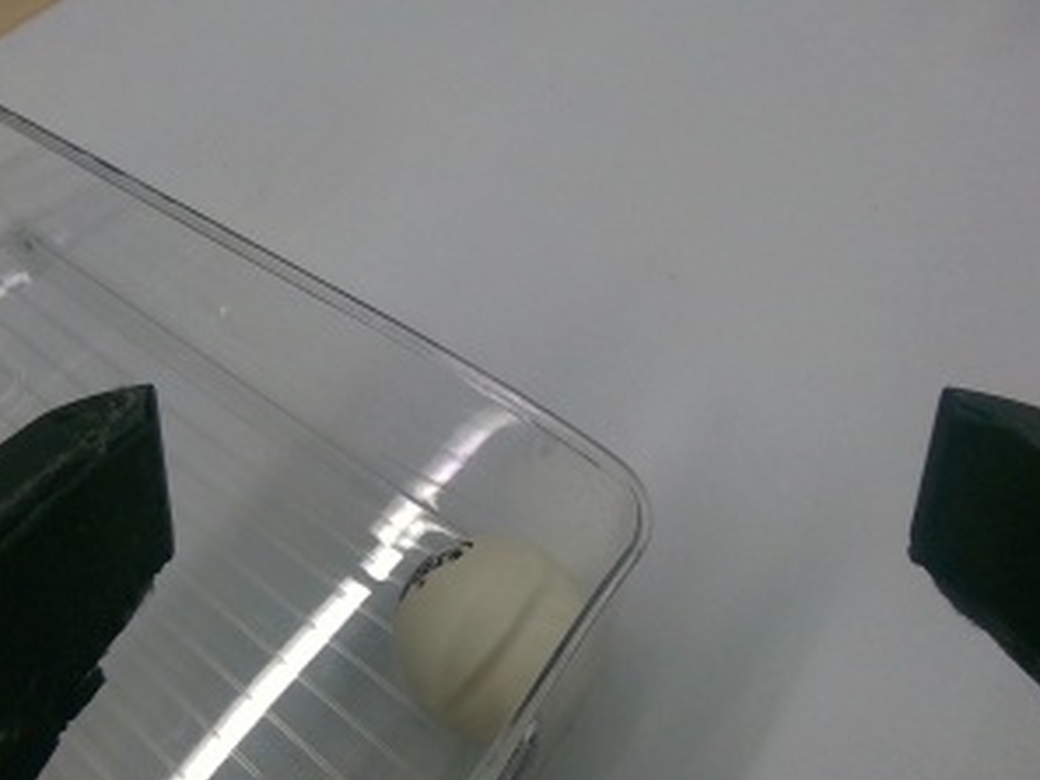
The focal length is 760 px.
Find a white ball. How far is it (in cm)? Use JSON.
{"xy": [491, 599], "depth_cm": 14.5}
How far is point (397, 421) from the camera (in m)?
0.221
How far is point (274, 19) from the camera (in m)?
0.350
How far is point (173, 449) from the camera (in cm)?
22.1
